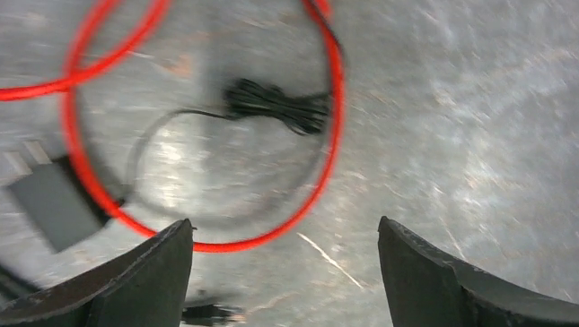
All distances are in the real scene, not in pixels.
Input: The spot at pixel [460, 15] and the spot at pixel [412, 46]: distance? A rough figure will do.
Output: I get 37 mm.
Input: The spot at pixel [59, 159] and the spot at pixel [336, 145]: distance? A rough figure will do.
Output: I get 172 mm.
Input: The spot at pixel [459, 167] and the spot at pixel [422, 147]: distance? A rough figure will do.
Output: I get 33 mm.
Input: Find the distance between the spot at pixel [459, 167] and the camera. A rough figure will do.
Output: I'd say 275 mm.
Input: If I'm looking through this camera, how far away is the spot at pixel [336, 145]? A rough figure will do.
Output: Roughly 259 mm.
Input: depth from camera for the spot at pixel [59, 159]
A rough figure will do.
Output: 234 mm from the camera.
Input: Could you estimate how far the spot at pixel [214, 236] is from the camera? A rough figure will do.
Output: 261 mm or so.
